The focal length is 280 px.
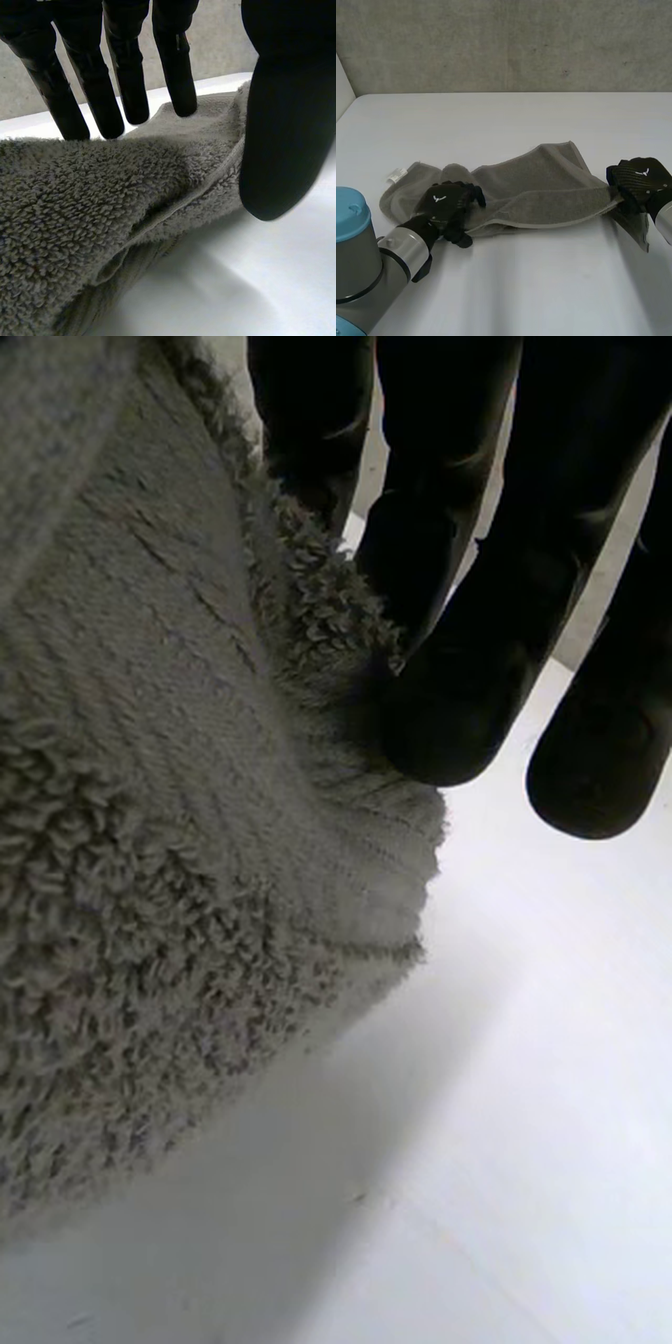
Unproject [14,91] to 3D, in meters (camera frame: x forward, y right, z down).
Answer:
(0.615, -0.343, -0.172)

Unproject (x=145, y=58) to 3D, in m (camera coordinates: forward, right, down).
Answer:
(0.765, -0.061, -0.305)

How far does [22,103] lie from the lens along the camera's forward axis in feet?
2.069

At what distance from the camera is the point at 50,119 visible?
59.2cm

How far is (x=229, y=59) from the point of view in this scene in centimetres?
92.6

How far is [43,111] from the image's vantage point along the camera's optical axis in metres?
0.658

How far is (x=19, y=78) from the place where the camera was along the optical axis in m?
0.614

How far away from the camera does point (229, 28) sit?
35.06 inches

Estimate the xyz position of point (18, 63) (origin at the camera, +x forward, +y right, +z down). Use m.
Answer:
(0.604, -0.328, -0.230)

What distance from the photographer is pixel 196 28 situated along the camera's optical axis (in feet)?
2.701

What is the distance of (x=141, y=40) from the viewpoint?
0.742m

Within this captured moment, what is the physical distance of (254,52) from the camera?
3.225 ft
